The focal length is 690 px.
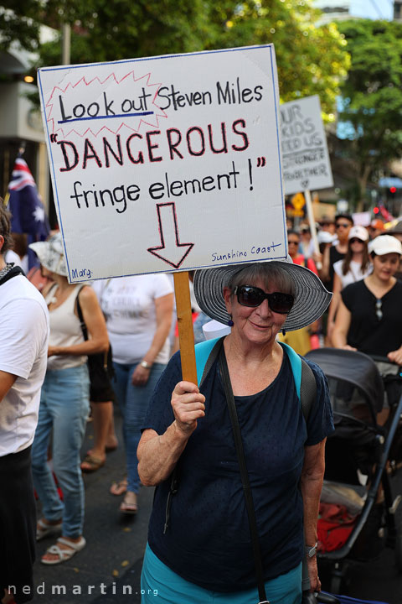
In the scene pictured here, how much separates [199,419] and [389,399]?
2505 mm

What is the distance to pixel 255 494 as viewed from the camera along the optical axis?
2275 millimetres

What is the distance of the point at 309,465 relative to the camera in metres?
2.53

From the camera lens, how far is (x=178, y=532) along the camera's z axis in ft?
7.59

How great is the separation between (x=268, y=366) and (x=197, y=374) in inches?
10.6

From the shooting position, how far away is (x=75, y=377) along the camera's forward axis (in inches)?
177

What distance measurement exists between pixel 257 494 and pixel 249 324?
1.86 feet

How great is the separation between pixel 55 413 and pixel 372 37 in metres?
44.3

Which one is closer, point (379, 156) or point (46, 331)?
point (46, 331)

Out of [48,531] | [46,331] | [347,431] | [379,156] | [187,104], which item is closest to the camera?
[187,104]

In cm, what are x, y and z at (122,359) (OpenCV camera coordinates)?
(-59, 43, 523)

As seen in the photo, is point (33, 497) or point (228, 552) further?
point (33, 497)

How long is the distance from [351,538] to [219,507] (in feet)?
5.39

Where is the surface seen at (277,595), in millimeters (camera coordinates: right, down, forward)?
(259, 990, 2332)

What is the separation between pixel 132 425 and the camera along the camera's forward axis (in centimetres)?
504

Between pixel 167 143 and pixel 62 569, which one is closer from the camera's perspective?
pixel 167 143

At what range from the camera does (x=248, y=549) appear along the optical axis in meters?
2.27

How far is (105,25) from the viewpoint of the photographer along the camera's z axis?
12.8m

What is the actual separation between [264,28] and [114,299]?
1882 cm

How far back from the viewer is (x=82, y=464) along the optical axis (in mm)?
5828

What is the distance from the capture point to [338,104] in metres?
45.7

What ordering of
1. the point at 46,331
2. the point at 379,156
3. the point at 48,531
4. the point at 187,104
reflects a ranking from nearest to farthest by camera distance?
the point at 187,104
the point at 46,331
the point at 48,531
the point at 379,156

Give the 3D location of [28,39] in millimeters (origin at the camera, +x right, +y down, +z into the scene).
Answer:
(-3032, -4626, 12148)
